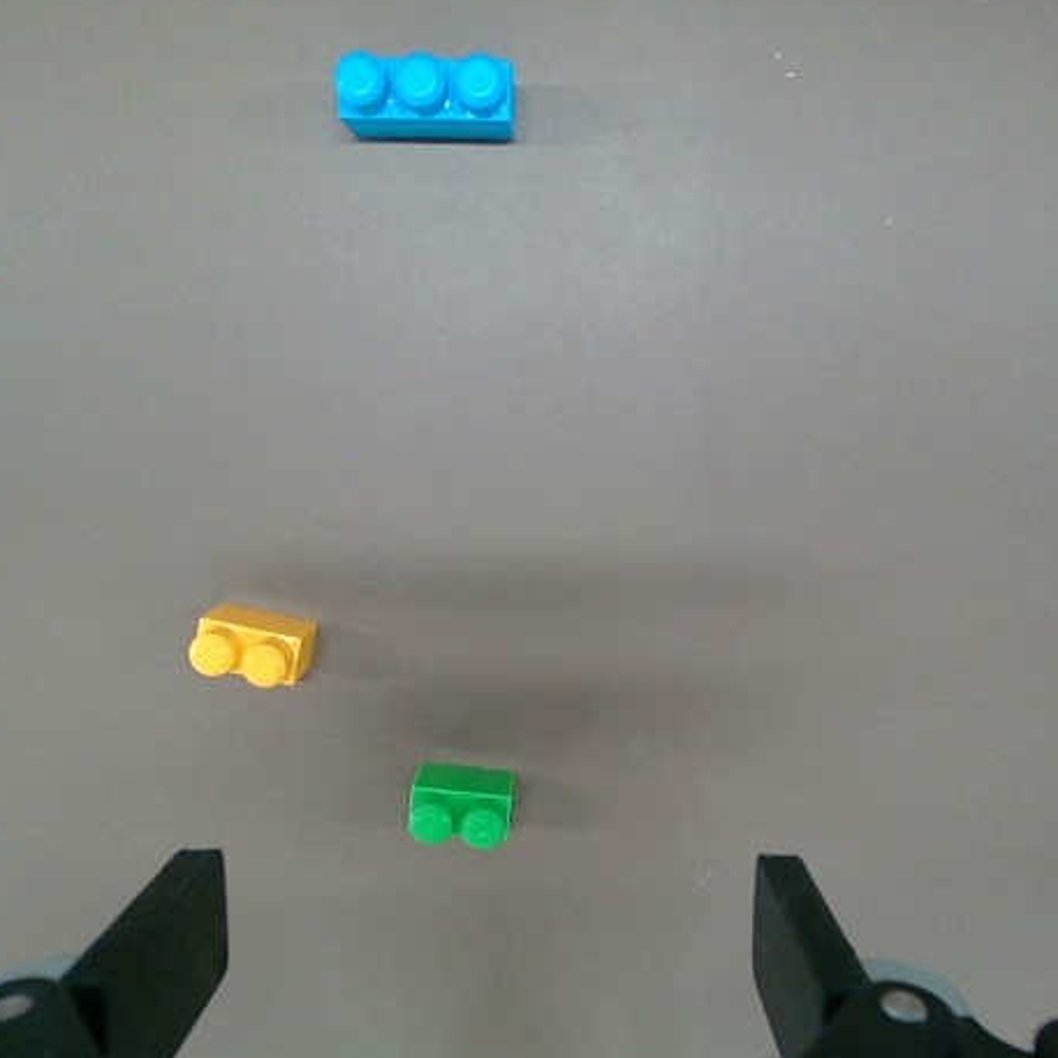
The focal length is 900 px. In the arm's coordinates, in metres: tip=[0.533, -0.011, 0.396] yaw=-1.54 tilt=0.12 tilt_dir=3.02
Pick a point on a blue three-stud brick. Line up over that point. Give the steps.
Blue three-stud brick: at (417, 96)
Spot straight below the gripper: (545, 503)
Error right in the picture ~ -0.060 m
Error up in the picture ~ 0.225 m
Picture right, in the arm's axes = (cos(yaw), sin(yaw)) = (cos(-1.54), sin(-1.54)) = (0.031, -1.000)
Picture up, in the arm's axes = (-sin(yaw), cos(yaw)) = (1.000, 0.031)
Move = error right * picture right + error up * picture up = -0.060 * (0.031, -1.000) + 0.225 * (1.000, 0.031) = (0.223, 0.067) m
New position = tip + move = (0.533, -0.011) + (0.223, 0.067) = (0.756, 0.056) m
Distance to move = sqrt(0.223**2 + 0.067**2) = 0.233 m
Already lined up (within 0.02 m)? 0.233 >= 0.02, so no
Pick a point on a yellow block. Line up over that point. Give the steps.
Yellow block: at (262, 647)
Spot straight below the gripper: (545, 503)
Error right in the picture ~ -0.164 m
Error up in the picture ~ -0.071 m
Picture right, in the arm's axes = (cos(yaw), sin(yaw)) = (cos(-1.54), sin(-1.54)) = (0.031, -1.000)
Picture up, in the arm's axes = (-sin(yaw), cos(yaw)) = (1.000, 0.031)
Move = error right * picture right + error up * picture up = -0.164 * (0.031, -1.000) + (-0.071) * (1.000, 0.031) = (-0.076, 0.162) m
New position = tip + move = (0.533, -0.011) + (-0.076, 0.162) = (0.457, 0.151) m
Distance to move = sqrt((-0.076)**2 + 0.162**2) = 0.179 m
Already lined up (within 0.02 m)? 0.179 >= 0.02, so no
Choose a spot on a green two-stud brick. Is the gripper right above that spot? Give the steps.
Green two-stud brick: at (464, 802)
Spot straight below the gripper: (545, 503)
Error right in the picture ~ -0.052 m
Error up in the picture ~ -0.176 m
Picture right, in the arm's axes = (cos(yaw), sin(yaw)) = (cos(-1.54), sin(-1.54)) = (0.031, -1.000)
Picture up, in the arm's axes = (-sin(yaw), cos(yaw)) = (1.000, 0.031)
Move = error right * picture right + error up * picture up = -0.052 * (0.031, -1.000) + (-0.176) * (1.000, 0.031) = (-0.178, 0.047) m
New position = tip + move = (0.533, -0.011) + (-0.178, 0.047) = (0.355, 0.036) m
Distance to move = sqrt((-0.178)**2 + 0.047**2) = 0.184 m
Lined up (within 0.02 m)? 0.184 >= 0.02, so no
